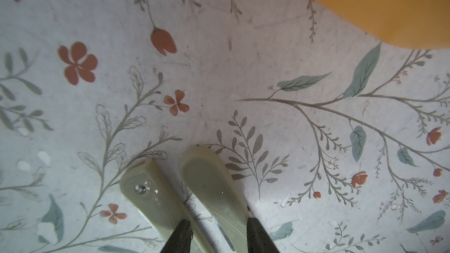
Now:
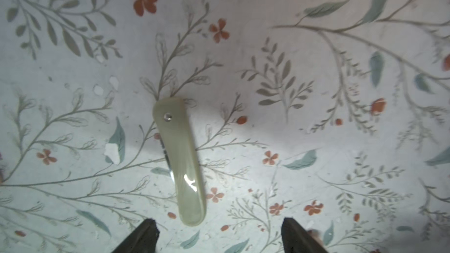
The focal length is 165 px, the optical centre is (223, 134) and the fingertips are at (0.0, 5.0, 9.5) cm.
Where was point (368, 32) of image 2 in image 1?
[349, 106]
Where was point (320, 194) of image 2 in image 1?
out of view
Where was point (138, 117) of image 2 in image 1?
[78, 194]
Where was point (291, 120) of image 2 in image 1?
[264, 194]
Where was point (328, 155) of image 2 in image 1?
[305, 227]
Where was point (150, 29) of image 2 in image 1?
[88, 99]
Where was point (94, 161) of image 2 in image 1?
[24, 242]
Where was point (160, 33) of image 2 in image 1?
[101, 104]
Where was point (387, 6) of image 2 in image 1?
[370, 82]
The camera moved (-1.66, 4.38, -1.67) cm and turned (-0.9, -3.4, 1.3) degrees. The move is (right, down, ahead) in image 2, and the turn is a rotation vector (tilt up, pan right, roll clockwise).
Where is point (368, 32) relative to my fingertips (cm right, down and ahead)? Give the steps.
Match in image 1: (349, 106)
Lens distortion: small
Without the rotation = (349, 106) rotated by (0.9, 3.4, -1.3) degrees = (365, 99)
Disparity in y = 99 - 32 = 67 px
Pixels from centre = 99 - 134 = -35 px
Depth = (focal length * move down - pixels from centre * move ahead) / disparity = (165 * 4.38 - (-35) * (-1.67)) / 67 = (722.7 - 58.45) / 67 = 664.25 / 67 = 9.9 cm
Right of the camera ~ 8.8 cm
Down from the camera ~ -5.8 cm
Offset = (right, down, depth) - fingertips = (8.8, -5.8, 9.9) - (0.0, 5.0, 9.5) = (8.8, -10.8, 0.4) cm
Would the fingertips close on that exact spot? no
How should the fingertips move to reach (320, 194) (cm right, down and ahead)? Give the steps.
Match in image 1: out of view, so can't triangulate
Depth ~ 14.5 cm
Right of the camera ~ 8.6 cm
Down from the camera ~ 5.0 cm
Offset = (right, down, depth) - fingertips = (8.6, 5.0, 14.5) - (0.0, 5.0, 9.5) = (8.6, 0.0, 5.0) cm
Would the fingertips close on that exact spot? no
